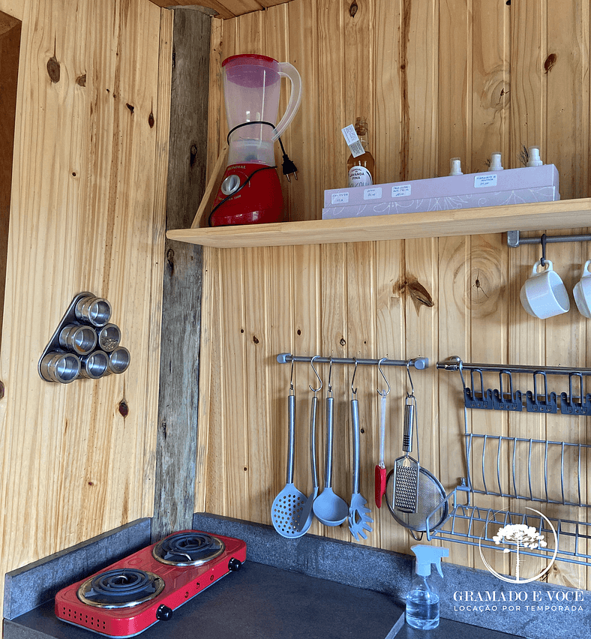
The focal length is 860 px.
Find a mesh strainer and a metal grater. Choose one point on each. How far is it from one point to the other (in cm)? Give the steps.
Mesh strainer: pixel (414, 484), depth: about 178.2 cm
Metal grater: pixel (406, 466), depth: about 180.4 cm
Difference across the image: about 3.8 cm
Depth difference = 180.4 - 178.2 = 2.2 cm
Distance = sqrt(difference across the image^2 + depth difference^2) = sqrt(3.8^2 + 2.2^2) = 4.4 cm
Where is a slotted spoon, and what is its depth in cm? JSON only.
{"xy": [289, 493], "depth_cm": 194.4}
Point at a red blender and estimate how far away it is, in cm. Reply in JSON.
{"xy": [253, 139], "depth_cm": 191.1}
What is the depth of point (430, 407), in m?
1.827
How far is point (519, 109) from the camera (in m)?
1.759
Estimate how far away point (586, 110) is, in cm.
169.8
